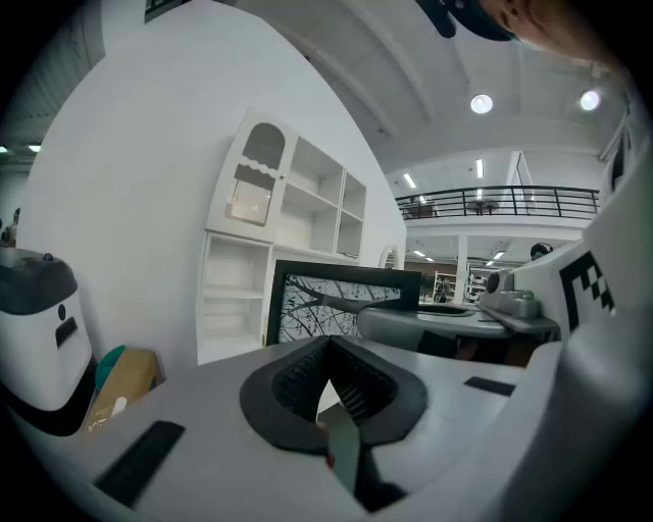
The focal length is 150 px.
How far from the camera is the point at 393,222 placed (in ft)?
6.741

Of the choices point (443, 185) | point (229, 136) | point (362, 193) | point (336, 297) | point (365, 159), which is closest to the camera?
point (336, 297)

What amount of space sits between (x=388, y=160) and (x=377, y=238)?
1883 mm

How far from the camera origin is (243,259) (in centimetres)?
81.1

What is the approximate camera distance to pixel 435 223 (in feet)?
10.322

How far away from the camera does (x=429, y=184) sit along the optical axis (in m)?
2.867

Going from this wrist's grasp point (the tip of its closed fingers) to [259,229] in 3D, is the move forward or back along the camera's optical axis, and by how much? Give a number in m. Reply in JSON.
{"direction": "forward", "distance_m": 0.521}

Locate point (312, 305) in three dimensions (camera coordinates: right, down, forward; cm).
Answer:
(-1.5, 4.5, 15.1)

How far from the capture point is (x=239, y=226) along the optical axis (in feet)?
1.876

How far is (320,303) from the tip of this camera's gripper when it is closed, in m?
0.041

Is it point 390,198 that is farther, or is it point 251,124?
point 390,198

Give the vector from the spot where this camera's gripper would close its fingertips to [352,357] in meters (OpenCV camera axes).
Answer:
(0.006, 0.002, -0.031)

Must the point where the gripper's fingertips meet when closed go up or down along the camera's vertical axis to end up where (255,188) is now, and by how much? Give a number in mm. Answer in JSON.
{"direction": "up", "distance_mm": 372}

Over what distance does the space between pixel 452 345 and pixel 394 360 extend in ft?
0.117

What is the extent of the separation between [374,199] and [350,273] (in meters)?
1.783

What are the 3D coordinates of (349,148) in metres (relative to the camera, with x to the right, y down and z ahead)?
(0.215, -1.111, 1.317)

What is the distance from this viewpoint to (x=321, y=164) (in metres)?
0.951

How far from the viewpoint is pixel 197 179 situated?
0.593 m

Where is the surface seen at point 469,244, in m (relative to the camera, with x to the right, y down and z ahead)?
(3.482, -0.400, 2.971)

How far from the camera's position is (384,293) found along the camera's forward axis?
0.402ft

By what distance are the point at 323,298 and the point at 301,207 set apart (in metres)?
0.980

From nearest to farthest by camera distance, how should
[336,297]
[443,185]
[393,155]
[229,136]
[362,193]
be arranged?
[336,297] → [229,136] → [362,193] → [393,155] → [443,185]

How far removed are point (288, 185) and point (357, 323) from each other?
791 millimetres

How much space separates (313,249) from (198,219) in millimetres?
716

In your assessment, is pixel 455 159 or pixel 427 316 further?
pixel 455 159

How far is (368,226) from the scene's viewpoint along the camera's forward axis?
5.308 ft

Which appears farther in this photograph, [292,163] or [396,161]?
[396,161]
